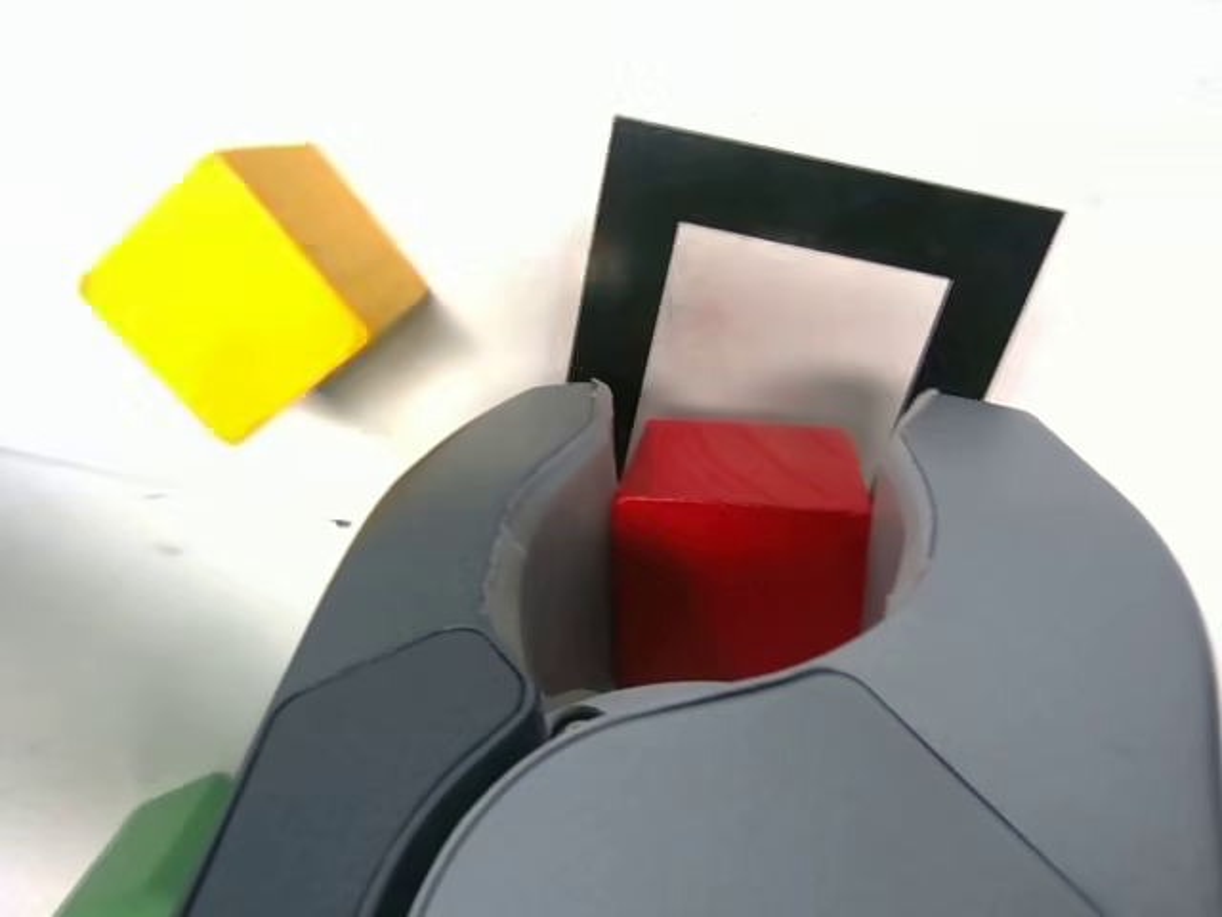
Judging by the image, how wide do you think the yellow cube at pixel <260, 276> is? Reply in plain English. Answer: Somewhere near 5.3 centimeters.
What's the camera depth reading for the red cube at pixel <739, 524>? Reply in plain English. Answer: Roughly 11.3 centimeters from the viewpoint.
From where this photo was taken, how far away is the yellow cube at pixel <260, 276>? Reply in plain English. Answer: Somewhere near 13.0 centimeters.
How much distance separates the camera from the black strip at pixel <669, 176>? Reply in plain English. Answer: Looks like 15.7 centimeters.
